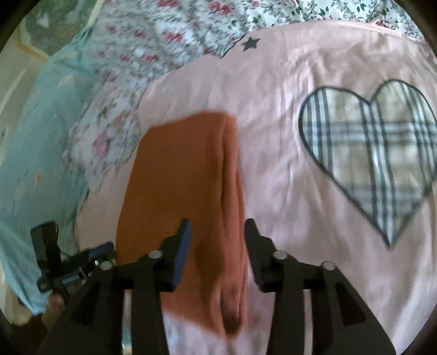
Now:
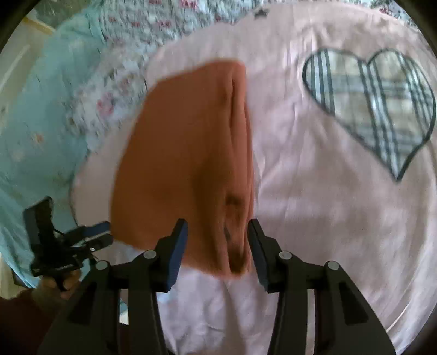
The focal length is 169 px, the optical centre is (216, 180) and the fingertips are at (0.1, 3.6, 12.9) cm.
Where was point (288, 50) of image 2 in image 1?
[283, 92]
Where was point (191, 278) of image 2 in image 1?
[196, 329]
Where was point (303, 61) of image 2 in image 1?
[298, 106]
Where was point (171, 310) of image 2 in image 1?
[180, 351]
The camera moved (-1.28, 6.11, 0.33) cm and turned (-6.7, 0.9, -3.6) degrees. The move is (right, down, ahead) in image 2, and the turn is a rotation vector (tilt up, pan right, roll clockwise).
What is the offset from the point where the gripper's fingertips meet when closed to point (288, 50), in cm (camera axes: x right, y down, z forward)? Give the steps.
Match in image 1: (283, 92)
Lens distortion: too large to triangulate
Depth by eye ≈ 18.6 cm
Right of the camera ≈ 11.2 cm
Down from the camera ≈ -20.2 cm
From the fingertips = (right, down, depth) - fingertips = (11.2, -20.2, 18.6) - (0.1, 3.6, 12.9) = (11.1, -23.8, 5.7) cm
Between the fingers? no
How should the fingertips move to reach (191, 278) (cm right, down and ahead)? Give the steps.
Match in image 1: (196, 329)
Lens distortion: too large to triangulate
Depth by eye ≈ 18.6 cm
Right of the camera ≈ -3.2 cm
Down from the camera ≈ 12.3 cm
From the fingertips = (right, down, depth) - fingertips = (-3.2, 12.3, 18.6) - (0.1, 3.6, 12.9) = (-3.3, 8.7, 5.7) cm
Between the fingers? no
